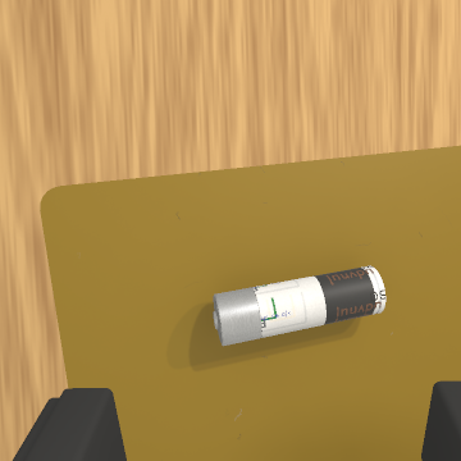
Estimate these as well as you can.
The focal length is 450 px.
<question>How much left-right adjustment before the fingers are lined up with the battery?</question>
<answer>Right: 1.0 cm</answer>
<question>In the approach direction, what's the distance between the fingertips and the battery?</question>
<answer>About 8.0 cm</answer>
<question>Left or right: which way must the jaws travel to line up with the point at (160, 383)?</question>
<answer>Left</answer>
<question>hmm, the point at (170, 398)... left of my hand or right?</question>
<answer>Left</answer>
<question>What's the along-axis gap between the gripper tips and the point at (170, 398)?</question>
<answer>About 7.3 cm</answer>
